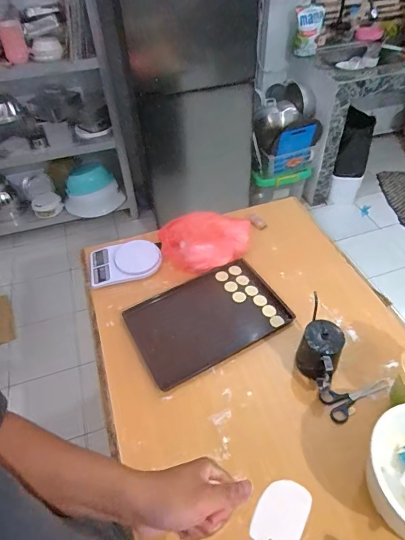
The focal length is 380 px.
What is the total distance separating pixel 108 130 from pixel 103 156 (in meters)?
0.152

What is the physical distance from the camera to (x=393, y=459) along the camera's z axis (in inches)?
29.00

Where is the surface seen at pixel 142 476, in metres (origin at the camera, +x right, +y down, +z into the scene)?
(-0.066, 0.226, 0.433)

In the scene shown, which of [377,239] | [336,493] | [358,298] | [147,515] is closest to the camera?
[147,515]

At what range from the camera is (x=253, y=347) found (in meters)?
0.903

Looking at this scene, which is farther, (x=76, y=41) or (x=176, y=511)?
(x=76, y=41)

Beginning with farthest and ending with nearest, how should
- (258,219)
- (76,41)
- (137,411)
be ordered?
1. (76,41)
2. (258,219)
3. (137,411)

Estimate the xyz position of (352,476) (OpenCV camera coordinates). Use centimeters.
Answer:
(27.7, 37.9, 72.8)

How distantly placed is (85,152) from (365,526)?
2.023 metres

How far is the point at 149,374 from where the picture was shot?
877 millimetres

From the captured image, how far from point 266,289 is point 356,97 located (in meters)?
1.599

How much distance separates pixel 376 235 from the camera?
7.536ft

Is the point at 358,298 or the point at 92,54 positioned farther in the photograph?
the point at 92,54

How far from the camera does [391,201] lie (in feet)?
8.250

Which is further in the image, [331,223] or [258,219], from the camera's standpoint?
[331,223]

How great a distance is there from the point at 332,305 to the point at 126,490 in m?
0.738

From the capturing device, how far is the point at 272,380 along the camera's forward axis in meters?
0.859

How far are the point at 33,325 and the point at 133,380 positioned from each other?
129.8cm

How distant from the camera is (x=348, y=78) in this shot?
1998 mm

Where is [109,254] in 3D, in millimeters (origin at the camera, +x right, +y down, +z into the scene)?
(-268, -48, 1090)

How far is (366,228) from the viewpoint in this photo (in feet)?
7.684

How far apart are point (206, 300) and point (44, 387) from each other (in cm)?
107.7

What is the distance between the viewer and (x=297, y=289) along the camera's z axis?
1.026 meters
